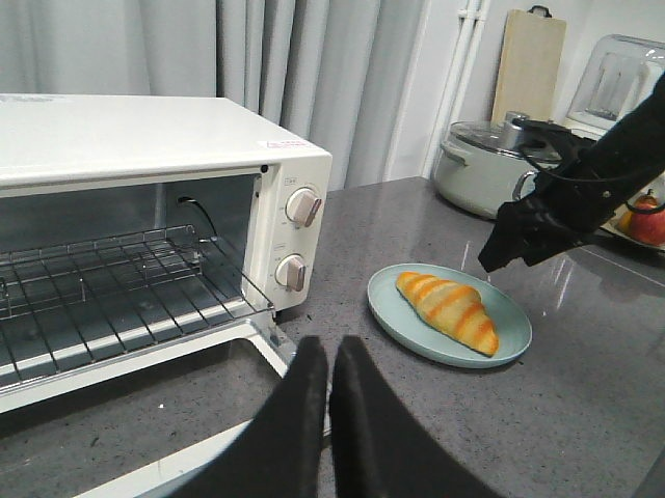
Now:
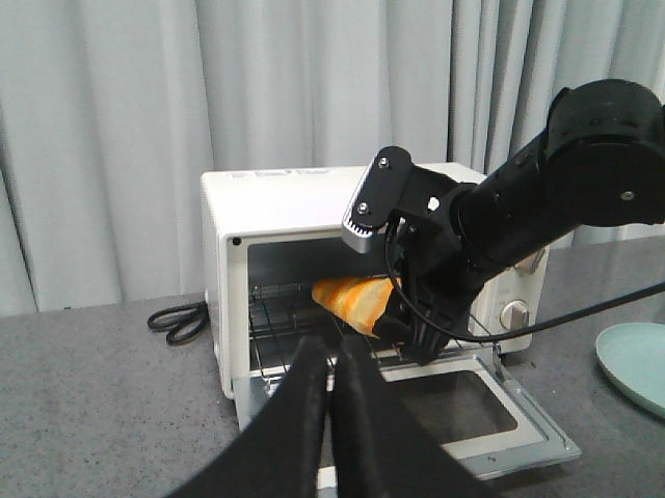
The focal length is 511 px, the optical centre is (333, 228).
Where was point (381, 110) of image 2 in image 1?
[130, 22]
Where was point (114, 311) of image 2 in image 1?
out of view
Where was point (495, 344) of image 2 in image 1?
[269, 305]
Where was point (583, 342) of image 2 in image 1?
[356, 287]
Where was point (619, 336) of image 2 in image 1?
[387, 279]
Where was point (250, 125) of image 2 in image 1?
out of view
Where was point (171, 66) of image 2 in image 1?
out of view
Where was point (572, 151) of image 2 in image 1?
moved
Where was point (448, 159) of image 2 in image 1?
[218, 91]
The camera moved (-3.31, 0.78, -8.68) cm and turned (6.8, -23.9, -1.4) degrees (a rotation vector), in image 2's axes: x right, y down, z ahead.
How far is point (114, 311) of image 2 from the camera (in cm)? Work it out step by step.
Same point in image 1: out of view, so can't triangulate
Depth by eye ≈ 69.9 cm
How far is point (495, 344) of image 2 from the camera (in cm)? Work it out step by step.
Same point in image 1: (269, 305)
Lens distortion: small
Without the rotation = (269, 305) rotated by (-6.8, 23.9, 1.4) degrees = (485, 374)
Parallax in y = 374 − 344 = 30 px
Pixels from centre = 374 − 228 = 146 px
Depth = (focal length × move down − pixels from centre × move ahead) ÷ parallax = (511 × 0.78 − 146 × (-8.68)) ÷ 30 = (398.58 − (-1267.28)) ÷ 30 = 1665.86 ÷ 30 = 55.5 cm
